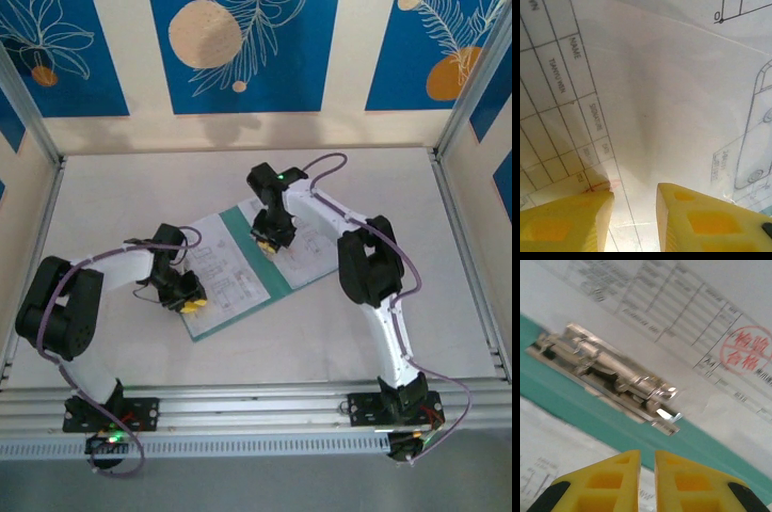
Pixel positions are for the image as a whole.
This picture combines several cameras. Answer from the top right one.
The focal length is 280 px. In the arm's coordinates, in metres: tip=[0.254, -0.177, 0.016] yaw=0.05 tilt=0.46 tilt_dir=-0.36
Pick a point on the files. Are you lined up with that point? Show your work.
Files: at (680, 101)
Spot straight below the gripper: (613, 167)
Offset right in the picture: about 0.026 m
Offset up in the picture: about 0.024 m
Picture right, in the arm's axes = (cos(yaw), sin(yaw)) = (cos(0.05), sin(0.05)) = (0.999, 0.050)
Picture up, in the arm's axes = (-sin(yaw), cos(yaw)) = (-0.050, 0.999)
Move = offset right * picture right + offset up * picture up = 0.026 * (0.999, 0.050) + 0.024 * (-0.050, 0.999) = (0.025, 0.025) m
Goal = tip + move = (0.254, -0.177) + (0.025, 0.025) = (0.279, -0.152) m
Distance to move = sqrt(0.025^2 + 0.025^2) = 0.035 m
Lined up (within 0.02 m)? 0.035 >= 0.02, so no
